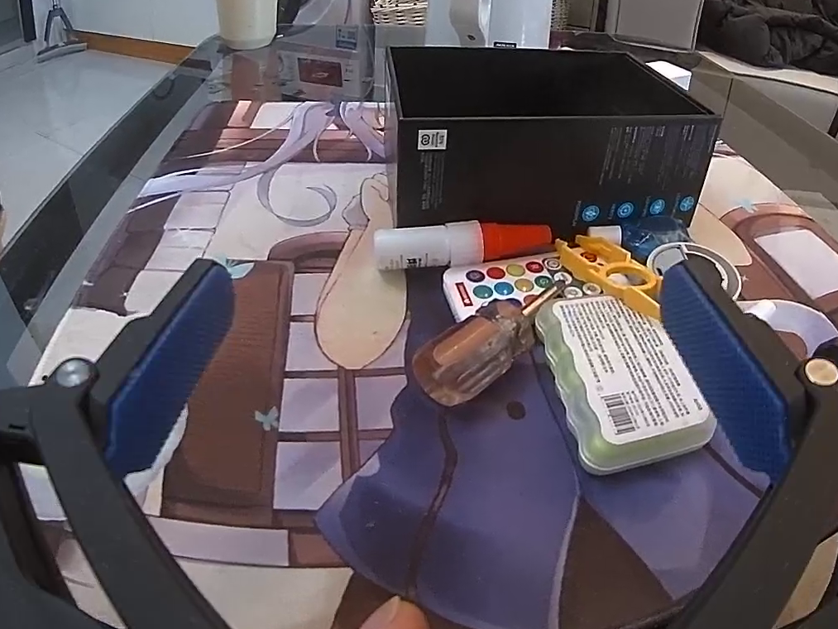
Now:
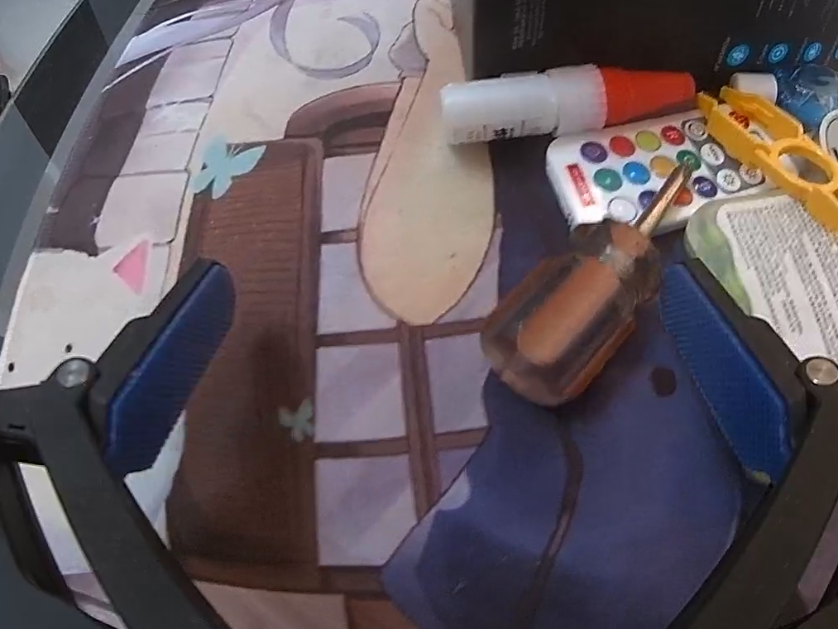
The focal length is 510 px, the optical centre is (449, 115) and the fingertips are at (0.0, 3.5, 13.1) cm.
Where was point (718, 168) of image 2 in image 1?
[566, 286]
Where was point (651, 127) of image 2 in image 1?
[519, 262]
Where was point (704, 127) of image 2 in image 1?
[559, 261]
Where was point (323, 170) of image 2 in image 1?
[293, 280]
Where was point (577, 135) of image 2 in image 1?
[464, 266]
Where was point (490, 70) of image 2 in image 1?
[408, 223]
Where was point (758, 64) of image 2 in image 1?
[609, 219]
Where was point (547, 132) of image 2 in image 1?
[443, 263]
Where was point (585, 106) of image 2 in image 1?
[469, 247]
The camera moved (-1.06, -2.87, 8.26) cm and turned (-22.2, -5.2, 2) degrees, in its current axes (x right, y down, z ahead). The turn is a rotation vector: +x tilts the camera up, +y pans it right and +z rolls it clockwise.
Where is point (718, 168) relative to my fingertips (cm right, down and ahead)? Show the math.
In image 1: (566, 286)
Lens distortion: too large to triangulate
Estimated depth ≈ 14.6 cm
Right of the camera ≈ 8.6 cm
Down from the camera ≈ 1.7 cm
Offset = (right, down, depth) − fingertips = (8.6, 1.7, 14.6) − (0.0, 3.5, 13.1) = (8.6, -1.8, 1.5) cm
Is that point where the fingertips would close? no
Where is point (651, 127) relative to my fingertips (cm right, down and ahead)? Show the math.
In image 1: (519, 262)
Lens distortion: too large to triangulate
Estimated depth ≈ 15.9 cm
Right of the camera ≈ 6.7 cm
Down from the camera ≈ 0.4 cm
Offset = (right, down, depth) − fingertips = (6.7, 0.4, 15.9) − (0.0, 3.5, 13.1) = (6.7, -3.1, 2.8) cm
Is that point where the fingertips would close? no
